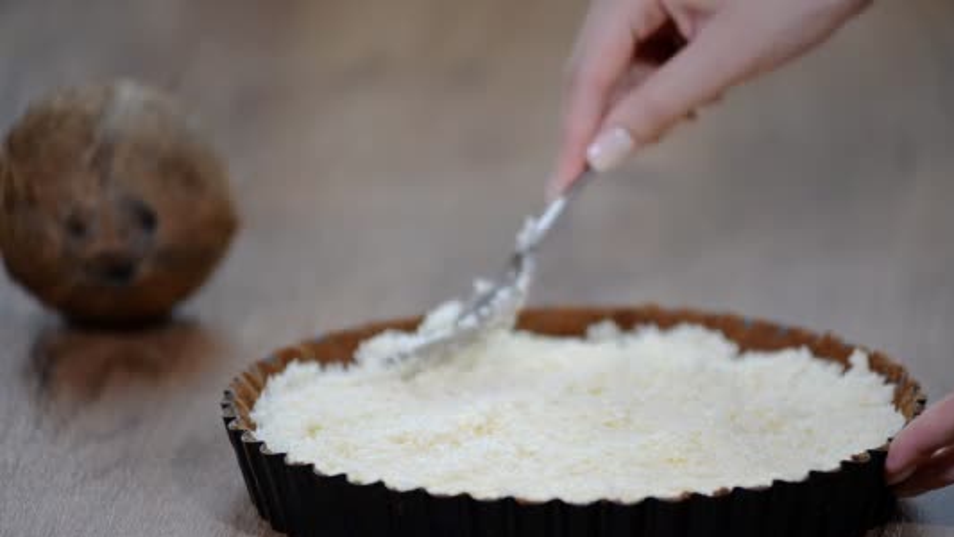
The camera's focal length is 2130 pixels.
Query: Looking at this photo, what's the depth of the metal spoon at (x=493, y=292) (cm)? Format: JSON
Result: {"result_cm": 86.7}
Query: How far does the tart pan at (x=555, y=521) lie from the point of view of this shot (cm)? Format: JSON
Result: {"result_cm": 66.4}
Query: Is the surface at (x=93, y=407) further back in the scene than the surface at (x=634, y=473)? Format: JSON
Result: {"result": true}
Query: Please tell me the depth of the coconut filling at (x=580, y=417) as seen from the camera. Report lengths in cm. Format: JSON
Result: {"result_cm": 75.4}
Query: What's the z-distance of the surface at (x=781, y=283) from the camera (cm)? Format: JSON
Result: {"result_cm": 109.0}
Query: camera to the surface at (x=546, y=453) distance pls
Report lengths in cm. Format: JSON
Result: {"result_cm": 71.5}
